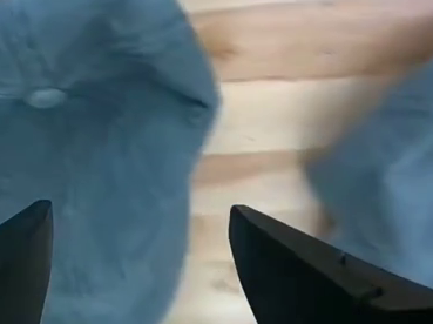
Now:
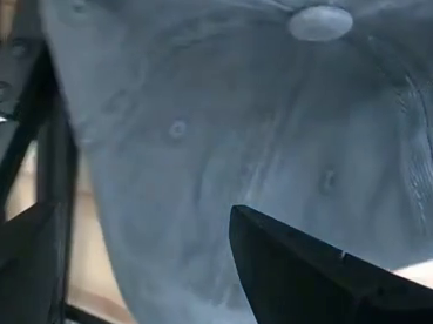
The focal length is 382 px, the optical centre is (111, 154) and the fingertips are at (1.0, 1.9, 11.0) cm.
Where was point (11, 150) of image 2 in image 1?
out of view
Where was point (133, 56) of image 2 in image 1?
out of view
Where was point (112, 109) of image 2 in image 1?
out of view
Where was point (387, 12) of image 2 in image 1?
[74, 82]
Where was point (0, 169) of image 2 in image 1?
out of view
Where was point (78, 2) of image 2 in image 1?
out of view
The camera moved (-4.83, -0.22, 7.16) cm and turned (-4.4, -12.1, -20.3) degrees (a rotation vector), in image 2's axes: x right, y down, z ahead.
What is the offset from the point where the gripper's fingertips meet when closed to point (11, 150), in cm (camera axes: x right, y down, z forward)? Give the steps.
Match in image 1: out of view, so can't triangulate
Depth by eye ≈ 18.3 cm
Right of the camera = (x - centre x) × depth / focal length = (11 - 111) × 18.3 / 382 = -4.8 cm
Down from the camera = (y - centre y) × depth / focal length = (150 - 154) × 18.3 / 382 = -0.2 cm
Offset = (right, down, depth) - fingertips = (-4.8, -0.2, 18.3) - (1.0, 1.9, 11.0) = (-5.8, -2.1, 7.3) cm
Between the fingers? no
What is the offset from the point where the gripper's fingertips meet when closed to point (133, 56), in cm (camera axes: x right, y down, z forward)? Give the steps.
Match in image 1: out of view, so can't triangulate
Depth by eye ≈ 14.4 cm
Right of the camera = (x - centre x) × depth / focal length = (133 - 111) × 14.4 / 382 = 0.8 cm
Down from the camera = (y - centre y) × depth / focal length = (56 - 154) × 14.4 / 382 = -3.7 cm
Offset = (right, down, depth) - fingertips = (0.8, -3.7, 14.4) - (1.0, 1.9, 11.0) = (-0.2, -5.6, 3.4) cm
Between the fingers? no
